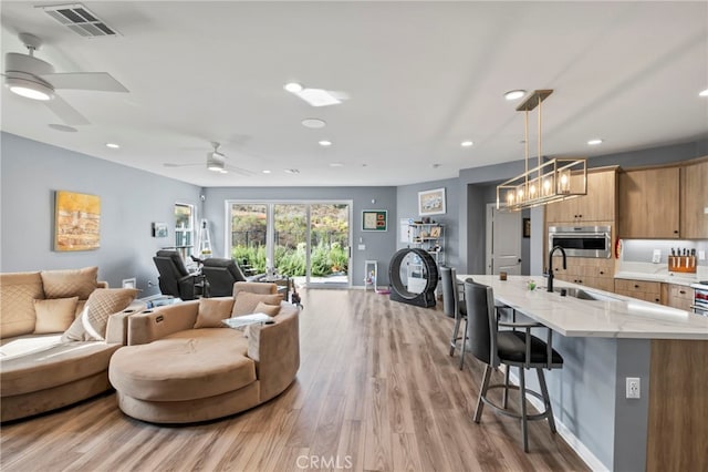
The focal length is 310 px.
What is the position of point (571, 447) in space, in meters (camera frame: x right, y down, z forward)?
(1.47, 1.42, 2.11)

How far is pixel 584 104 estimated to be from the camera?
289 cm

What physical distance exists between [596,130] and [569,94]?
52.0 inches

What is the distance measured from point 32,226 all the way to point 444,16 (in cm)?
560

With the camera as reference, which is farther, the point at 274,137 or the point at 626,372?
the point at 274,137

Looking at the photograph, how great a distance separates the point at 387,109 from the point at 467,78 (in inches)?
33.2

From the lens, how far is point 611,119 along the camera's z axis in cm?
325

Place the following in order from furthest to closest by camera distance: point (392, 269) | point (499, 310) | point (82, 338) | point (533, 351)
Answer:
point (392, 269), point (499, 310), point (82, 338), point (533, 351)

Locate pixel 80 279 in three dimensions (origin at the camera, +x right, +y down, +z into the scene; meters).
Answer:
(-2.97, 0.47, 3.39)

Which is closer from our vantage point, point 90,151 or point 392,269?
point 90,151

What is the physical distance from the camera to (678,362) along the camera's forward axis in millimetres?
1757

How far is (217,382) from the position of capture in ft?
7.57

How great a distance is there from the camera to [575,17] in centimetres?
173

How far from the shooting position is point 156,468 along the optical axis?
1891 millimetres

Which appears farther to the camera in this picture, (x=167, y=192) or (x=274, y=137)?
(x=167, y=192)

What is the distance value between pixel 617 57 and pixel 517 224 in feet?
15.4

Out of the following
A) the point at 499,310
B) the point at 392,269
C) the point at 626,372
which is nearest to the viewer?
the point at 626,372

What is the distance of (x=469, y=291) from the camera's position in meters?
2.32

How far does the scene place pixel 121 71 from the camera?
2.33m

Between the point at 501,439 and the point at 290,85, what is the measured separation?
3.09 meters

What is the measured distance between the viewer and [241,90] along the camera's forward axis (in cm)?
266

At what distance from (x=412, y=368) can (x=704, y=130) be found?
4.23m

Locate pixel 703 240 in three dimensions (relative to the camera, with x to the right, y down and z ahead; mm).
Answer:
(4401, 63, 3941)
